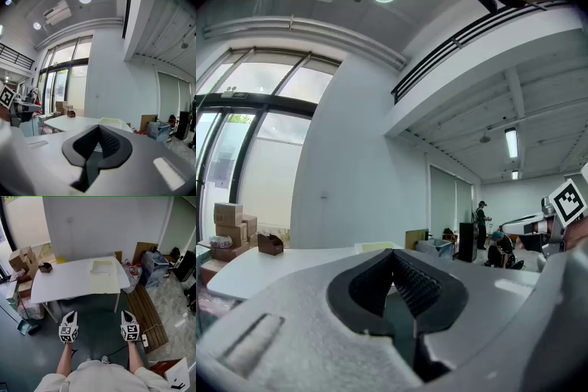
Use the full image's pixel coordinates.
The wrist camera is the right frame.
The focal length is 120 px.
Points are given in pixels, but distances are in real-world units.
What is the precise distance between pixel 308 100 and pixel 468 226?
4538mm

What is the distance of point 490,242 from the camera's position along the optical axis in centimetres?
388.0

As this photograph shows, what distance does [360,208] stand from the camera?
158.1 cm

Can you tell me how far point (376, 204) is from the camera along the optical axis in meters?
1.734

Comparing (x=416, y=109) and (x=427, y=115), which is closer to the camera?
(x=416, y=109)

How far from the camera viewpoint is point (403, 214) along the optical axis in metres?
2.029

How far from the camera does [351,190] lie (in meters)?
1.524

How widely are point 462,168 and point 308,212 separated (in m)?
4.332

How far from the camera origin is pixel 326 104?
52.97 inches

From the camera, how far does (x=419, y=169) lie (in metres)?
2.404

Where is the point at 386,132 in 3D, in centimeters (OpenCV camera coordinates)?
(-8.4, -109.7, 185.0)

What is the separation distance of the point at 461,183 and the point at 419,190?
279.6 cm

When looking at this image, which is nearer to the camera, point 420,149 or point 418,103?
point 418,103

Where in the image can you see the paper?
[376,247]

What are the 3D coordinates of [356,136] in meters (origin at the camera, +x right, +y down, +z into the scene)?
(-0.548, -0.919, 1.621)

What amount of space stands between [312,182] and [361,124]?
3.980 feet

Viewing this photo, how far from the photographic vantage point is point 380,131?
6.218ft

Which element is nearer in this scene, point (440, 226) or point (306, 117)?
point (306, 117)
